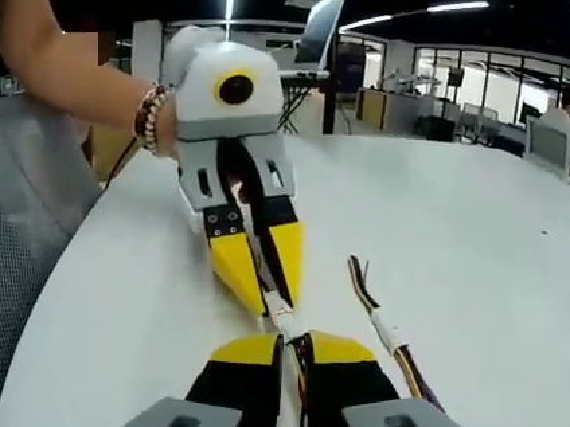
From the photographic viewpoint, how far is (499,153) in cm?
78.0

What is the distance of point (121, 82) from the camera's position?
0.800ft

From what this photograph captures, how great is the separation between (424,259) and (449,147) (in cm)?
64.5

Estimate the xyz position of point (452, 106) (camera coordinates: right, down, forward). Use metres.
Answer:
(3.116, -1.993, 4.386)

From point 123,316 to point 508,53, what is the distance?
6471 mm

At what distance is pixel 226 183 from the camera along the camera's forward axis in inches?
7.46

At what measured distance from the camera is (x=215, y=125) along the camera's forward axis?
0.189 meters

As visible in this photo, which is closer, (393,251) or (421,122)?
(393,251)

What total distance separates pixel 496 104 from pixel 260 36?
5.142 meters

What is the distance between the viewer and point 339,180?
1.330ft

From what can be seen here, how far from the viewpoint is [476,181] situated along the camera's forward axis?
0.458m

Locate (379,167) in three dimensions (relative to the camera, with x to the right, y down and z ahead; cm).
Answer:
(16.6, -8.1, 47.7)

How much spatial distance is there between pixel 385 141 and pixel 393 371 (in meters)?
0.630

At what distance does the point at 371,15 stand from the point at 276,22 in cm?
207.6

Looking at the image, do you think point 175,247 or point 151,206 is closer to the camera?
point 175,247

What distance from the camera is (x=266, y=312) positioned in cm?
14.8

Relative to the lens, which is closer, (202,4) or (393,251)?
(393,251)

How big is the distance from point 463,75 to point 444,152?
14.093 ft

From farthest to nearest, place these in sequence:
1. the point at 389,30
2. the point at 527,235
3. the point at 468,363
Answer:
the point at 389,30 > the point at 527,235 > the point at 468,363

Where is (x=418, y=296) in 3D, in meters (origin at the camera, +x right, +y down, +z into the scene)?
(0.103, 0.064, 0.197)

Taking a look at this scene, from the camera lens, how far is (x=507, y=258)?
0.239 metres

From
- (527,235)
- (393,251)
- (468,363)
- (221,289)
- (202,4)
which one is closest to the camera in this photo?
(468,363)

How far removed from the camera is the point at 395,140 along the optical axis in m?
0.706
